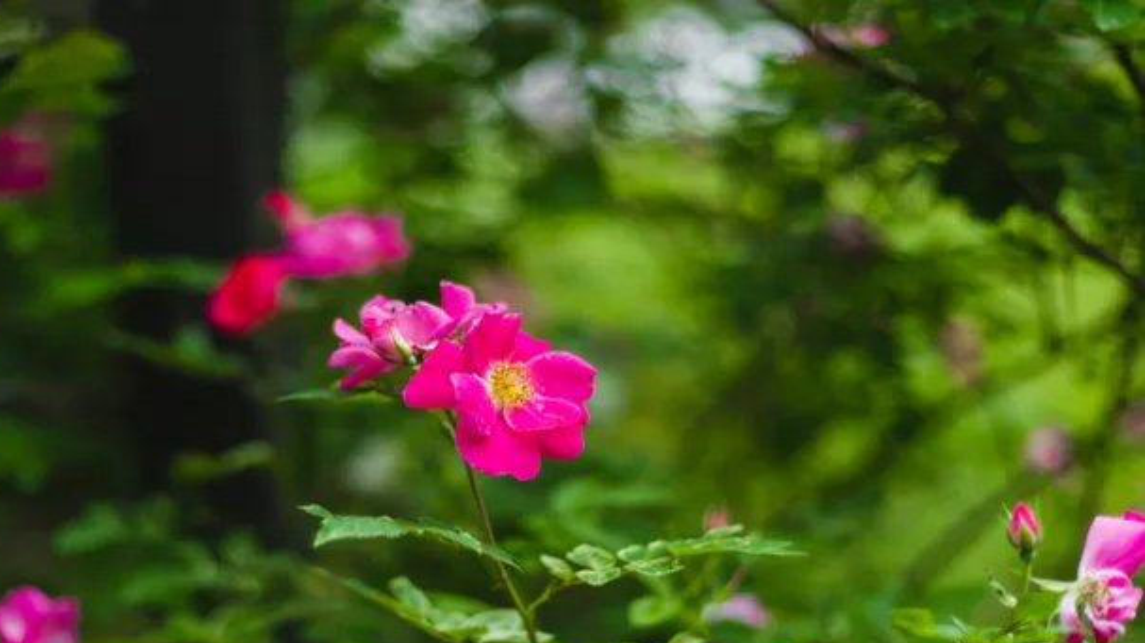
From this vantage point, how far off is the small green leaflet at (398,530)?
57.8 cm
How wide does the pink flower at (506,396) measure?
5.5 cm
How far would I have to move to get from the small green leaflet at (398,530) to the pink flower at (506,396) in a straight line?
6.6 cm
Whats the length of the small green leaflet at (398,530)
6.7 cm
